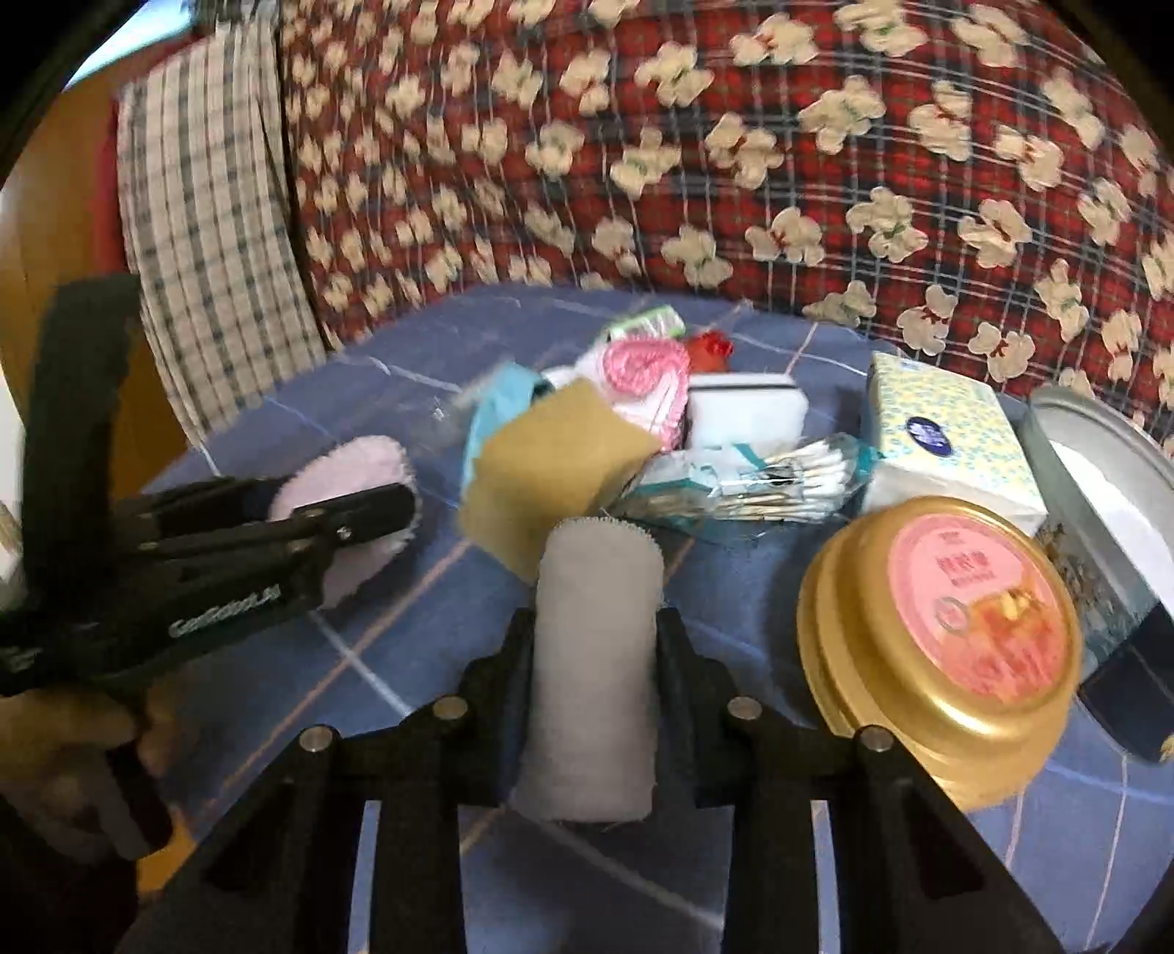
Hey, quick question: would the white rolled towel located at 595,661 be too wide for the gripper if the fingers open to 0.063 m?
No.

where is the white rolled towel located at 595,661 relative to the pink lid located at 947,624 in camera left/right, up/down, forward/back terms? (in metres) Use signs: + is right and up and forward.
(-0.100, -0.002, 0.003)

